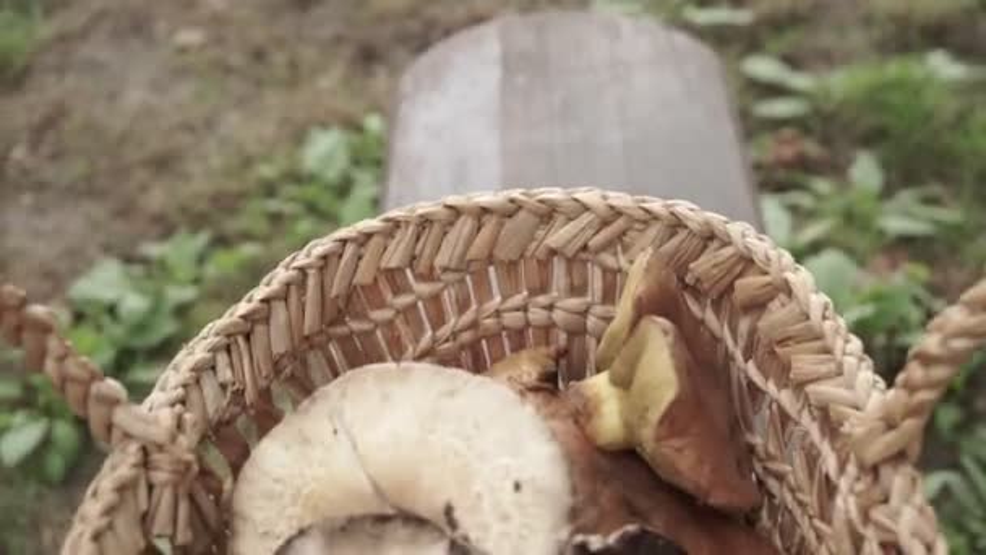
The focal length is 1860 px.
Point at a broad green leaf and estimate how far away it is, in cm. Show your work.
Position in the image: (775, 73)
Edge pixels: (740, 62), (814, 86)
Size in the image = sqrt((814 - 740)**2 + (86 - 62)**2) = 78 px
True size ~ 5.9 cm
Depth = focal length * true size / size in the image = 1860 * 5.9 / 78 = 140.7 cm
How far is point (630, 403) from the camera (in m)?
0.789
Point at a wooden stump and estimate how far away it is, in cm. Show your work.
Position in the image: (570, 114)
Edge pixels: (394, 107), (735, 120)
Size in the image = sqrt((735 - 394)**2 + (120 - 107)**2) = 341 px
True size ~ 19.3 cm
Depth = focal length * true size / size in the image = 1860 * 19.3 / 341 = 105.3 cm
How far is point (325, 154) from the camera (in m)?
1.363
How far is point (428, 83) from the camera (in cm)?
109.7
